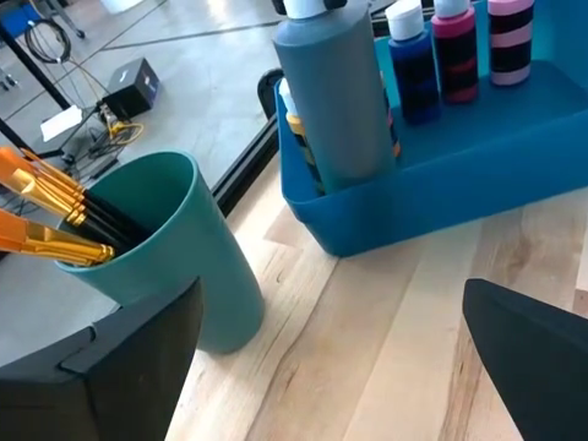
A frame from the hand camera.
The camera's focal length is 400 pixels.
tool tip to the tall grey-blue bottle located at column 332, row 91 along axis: 0.116 m
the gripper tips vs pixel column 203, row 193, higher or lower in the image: lower
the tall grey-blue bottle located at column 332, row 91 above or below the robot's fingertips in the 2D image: above
